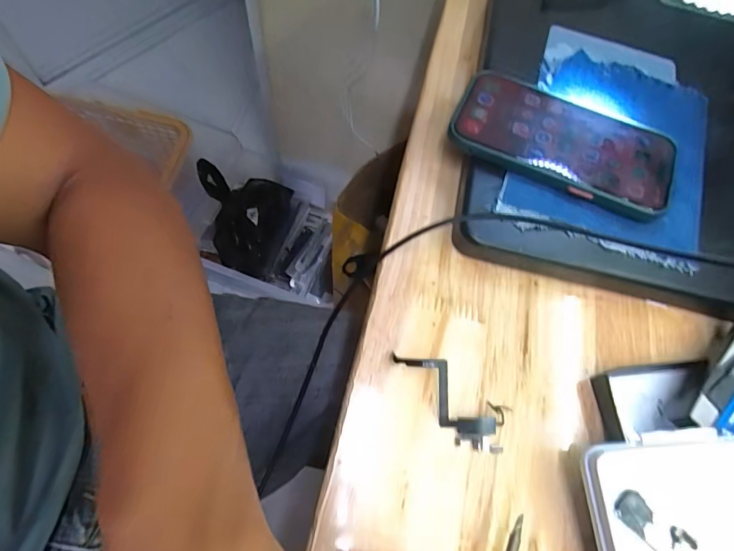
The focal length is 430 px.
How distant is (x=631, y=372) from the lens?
255 mm

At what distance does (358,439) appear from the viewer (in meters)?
0.235

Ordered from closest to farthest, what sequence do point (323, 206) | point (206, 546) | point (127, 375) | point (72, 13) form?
point (206, 546) < point (127, 375) < point (323, 206) < point (72, 13)

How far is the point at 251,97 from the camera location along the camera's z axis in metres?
1.322

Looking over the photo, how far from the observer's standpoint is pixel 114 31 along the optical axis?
1250mm

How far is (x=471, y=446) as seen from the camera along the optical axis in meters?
0.237

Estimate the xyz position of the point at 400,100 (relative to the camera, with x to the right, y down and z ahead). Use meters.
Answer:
(0.068, -0.362, 0.888)

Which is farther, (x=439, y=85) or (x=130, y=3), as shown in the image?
(x=130, y=3)

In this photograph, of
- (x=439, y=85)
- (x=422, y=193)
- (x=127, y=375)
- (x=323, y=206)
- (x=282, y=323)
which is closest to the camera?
(x=127, y=375)

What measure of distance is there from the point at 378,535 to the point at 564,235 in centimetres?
20.6

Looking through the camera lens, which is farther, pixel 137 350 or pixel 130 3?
pixel 130 3

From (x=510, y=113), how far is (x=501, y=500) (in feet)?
0.795

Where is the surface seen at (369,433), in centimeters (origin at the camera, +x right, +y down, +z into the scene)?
(0.1, 8.7, 23.7)

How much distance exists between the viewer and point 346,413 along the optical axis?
0.241 m

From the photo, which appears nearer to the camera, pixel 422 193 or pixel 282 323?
pixel 422 193

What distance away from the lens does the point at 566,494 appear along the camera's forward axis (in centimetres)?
23.4

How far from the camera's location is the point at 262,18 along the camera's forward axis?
2.728 feet

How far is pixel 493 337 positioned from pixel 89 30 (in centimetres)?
148.8

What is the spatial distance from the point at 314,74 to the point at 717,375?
878mm

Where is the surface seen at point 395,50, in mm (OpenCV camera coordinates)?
(51, -398, 763)

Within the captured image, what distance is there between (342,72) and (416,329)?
742mm

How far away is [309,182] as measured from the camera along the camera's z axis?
101.7cm

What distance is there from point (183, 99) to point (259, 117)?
0.339m
